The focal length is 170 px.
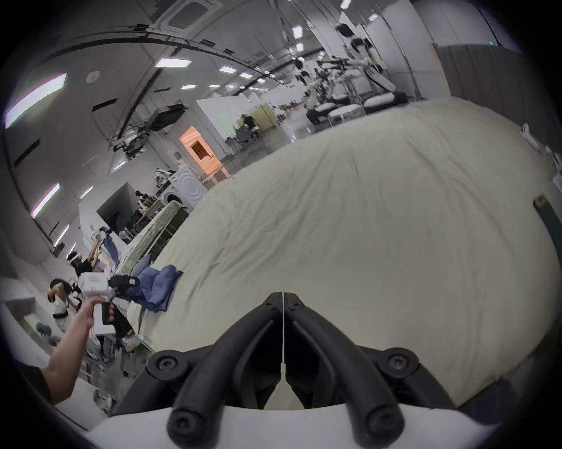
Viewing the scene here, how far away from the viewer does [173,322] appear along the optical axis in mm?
338

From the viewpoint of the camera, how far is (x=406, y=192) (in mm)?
262

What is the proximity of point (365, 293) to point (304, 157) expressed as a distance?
2.008 feet

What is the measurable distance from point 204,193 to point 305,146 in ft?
8.47

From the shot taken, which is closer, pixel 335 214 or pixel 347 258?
pixel 347 258

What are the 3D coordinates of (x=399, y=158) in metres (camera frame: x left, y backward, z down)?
(-0.308, -0.342, -0.173)

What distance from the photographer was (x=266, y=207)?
0.51 meters

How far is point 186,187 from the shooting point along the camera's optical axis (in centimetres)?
249.4

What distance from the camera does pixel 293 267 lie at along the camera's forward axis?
0.938ft

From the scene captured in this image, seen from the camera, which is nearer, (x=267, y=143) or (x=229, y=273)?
(x=229, y=273)

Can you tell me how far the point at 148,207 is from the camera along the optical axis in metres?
2.63

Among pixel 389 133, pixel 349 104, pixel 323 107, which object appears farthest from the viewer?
pixel 349 104

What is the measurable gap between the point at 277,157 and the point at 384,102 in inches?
78.61

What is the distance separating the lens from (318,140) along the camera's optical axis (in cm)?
77.6

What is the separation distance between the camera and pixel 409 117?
19.17 inches

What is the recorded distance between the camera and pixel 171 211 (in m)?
1.78

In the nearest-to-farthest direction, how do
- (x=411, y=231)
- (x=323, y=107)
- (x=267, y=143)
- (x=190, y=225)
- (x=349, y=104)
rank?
(x=411, y=231), (x=190, y=225), (x=323, y=107), (x=349, y=104), (x=267, y=143)

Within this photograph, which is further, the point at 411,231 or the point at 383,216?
the point at 383,216

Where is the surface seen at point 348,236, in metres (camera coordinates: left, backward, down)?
(-0.117, -0.273, 0.020)

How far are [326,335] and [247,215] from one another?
19.26 inches

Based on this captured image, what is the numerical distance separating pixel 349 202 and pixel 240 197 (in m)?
0.51

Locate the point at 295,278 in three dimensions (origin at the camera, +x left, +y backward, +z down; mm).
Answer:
(-25, -266, 89)

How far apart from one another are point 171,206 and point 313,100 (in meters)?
3.54
